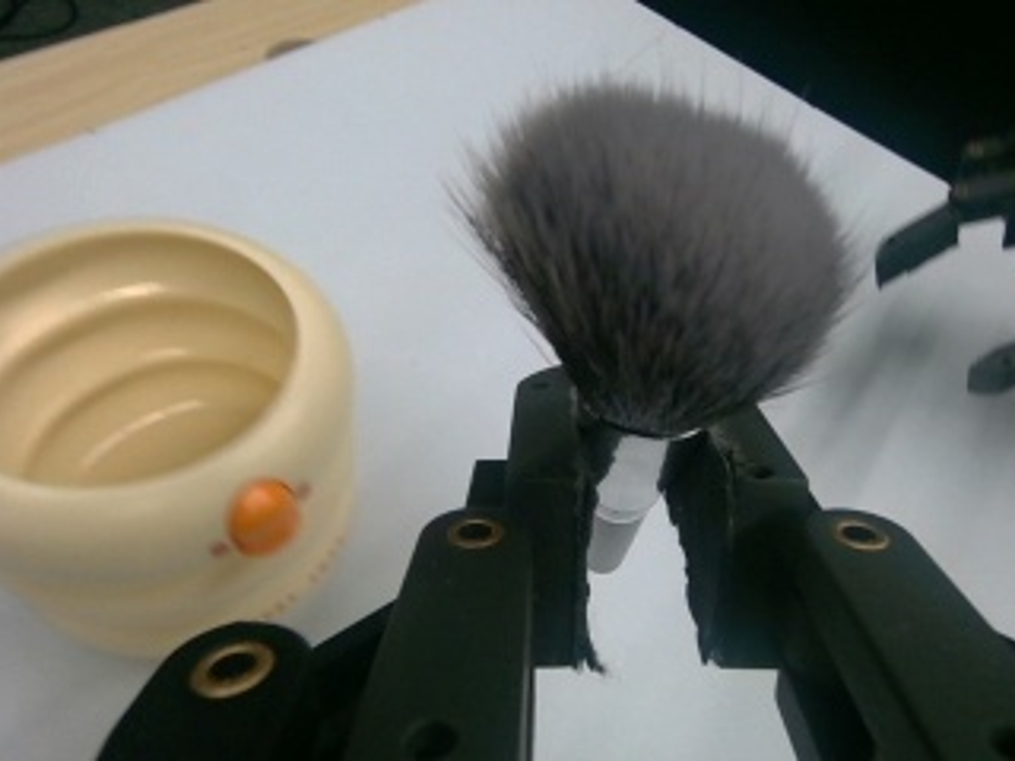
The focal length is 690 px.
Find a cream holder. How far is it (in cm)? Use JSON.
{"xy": [122, 372], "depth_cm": 22.5}
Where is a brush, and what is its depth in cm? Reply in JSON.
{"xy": [651, 220], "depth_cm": 6.6}
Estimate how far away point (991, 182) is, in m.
0.288
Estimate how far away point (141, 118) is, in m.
0.342
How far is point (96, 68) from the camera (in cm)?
38.3
